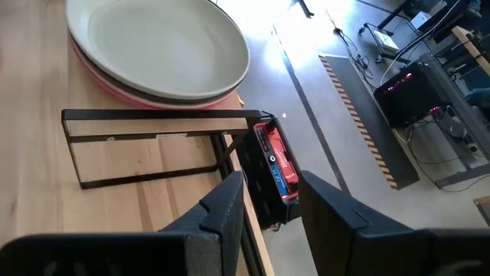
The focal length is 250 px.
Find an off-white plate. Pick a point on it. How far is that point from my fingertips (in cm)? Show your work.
Where the fingertips would meet: pixel (274, 181), depth ≈ 10.9 cm
Off-white plate: pixel (167, 45), depth ≈ 29.7 cm
Ahead = object depth − fingertip depth = 29.7 − 10.9 = 18.8 cm
Right of the fingertips ≈ -11.0 cm
Down from the fingertips ≈ -13.0 cm
Distance = √(ahead² + right² + down²) = √(18.8² + (-11.0)² + (-13.0)²) = 25.4 cm
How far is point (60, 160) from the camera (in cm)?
34.6
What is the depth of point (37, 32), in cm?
41.7
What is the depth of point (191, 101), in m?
0.260
